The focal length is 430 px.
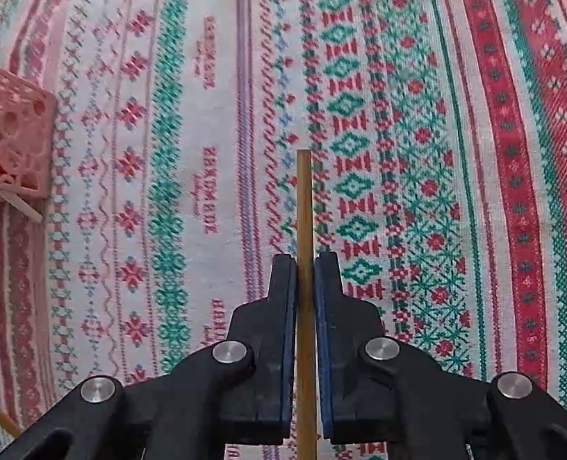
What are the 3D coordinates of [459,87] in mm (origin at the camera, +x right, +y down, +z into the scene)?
(76, -59, 164)

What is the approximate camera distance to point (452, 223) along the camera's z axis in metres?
0.163

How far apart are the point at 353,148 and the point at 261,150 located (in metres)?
0.042

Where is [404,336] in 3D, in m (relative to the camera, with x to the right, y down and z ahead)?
(0.049, 0.045, 0.168)

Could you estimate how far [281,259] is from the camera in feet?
0.395

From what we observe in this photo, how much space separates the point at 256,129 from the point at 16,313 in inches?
8.01

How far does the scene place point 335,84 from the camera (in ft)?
0.597

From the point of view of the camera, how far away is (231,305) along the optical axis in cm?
19.3

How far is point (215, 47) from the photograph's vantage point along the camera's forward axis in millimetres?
204

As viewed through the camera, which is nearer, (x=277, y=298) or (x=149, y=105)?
(x=277, y=298)

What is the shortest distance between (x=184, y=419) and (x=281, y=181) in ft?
0.439

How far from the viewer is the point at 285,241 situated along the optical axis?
0.187m

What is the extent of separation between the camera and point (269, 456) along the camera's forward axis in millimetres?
184

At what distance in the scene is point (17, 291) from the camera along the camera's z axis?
24.3 cm

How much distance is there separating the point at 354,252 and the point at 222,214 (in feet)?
0.209

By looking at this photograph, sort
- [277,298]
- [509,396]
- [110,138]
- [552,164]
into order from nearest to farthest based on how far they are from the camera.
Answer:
1. [509,396]
2. [277,298]
3. [552,164]
4. [110,138]

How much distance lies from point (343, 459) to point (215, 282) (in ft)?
0.332

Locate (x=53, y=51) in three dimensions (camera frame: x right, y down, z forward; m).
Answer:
(-0.164, -0.117, 0.247)

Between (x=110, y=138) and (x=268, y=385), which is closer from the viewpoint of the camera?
(x=268, y=385)

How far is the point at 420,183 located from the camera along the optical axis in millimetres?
169

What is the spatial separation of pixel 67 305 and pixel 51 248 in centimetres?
3.6

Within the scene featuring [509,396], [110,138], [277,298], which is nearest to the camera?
[509,396]

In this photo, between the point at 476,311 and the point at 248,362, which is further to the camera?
the point at 476,311
